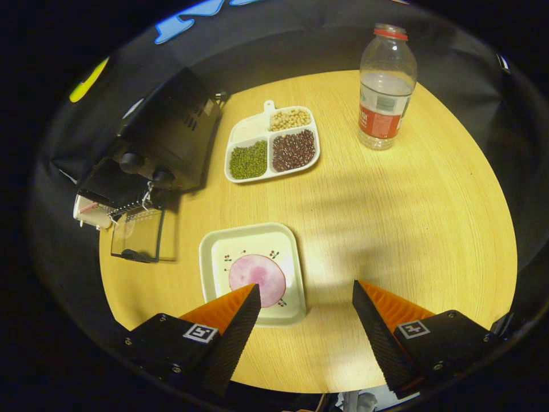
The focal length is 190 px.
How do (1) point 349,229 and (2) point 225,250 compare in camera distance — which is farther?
(2) point 225,250

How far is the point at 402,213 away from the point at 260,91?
1.423 ft

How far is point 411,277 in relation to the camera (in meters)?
0.156

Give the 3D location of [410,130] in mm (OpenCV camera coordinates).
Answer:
(218, -146, 214)

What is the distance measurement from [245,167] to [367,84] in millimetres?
214

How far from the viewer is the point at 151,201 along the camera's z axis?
0.948 feet

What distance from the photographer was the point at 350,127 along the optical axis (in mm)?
252

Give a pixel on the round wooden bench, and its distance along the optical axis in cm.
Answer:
[392,229], 18.5 cm

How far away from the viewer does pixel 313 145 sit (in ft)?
0.812

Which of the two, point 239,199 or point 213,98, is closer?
point 239,199

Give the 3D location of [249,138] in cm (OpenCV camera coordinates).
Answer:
(-4.6, -13.1, 29.3)

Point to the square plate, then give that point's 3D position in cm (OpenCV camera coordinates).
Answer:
[214,257], at (-9.5, 8.9, 26.3)

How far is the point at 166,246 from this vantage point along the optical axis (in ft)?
1.034

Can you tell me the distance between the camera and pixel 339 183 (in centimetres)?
22.8

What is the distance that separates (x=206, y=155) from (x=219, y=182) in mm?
94

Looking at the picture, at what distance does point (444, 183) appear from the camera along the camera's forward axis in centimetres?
17.2

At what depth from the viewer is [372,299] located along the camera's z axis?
0.320 feet

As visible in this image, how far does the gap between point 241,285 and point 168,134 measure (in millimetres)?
269
